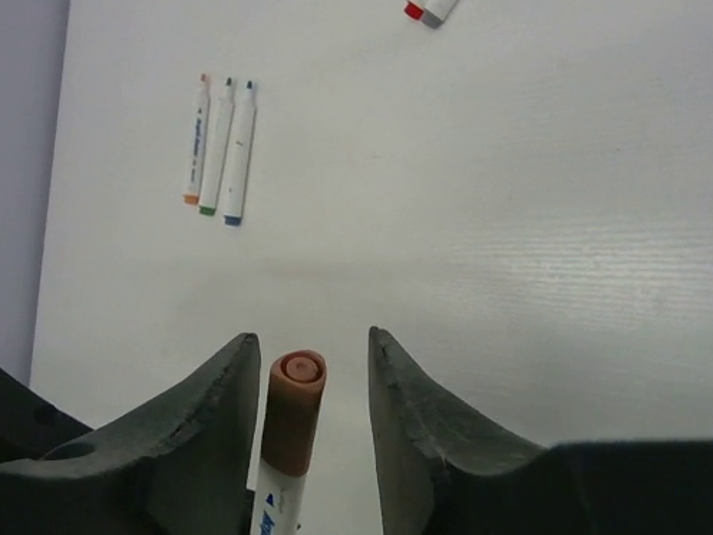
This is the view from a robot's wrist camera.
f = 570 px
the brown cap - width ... 0.5 in
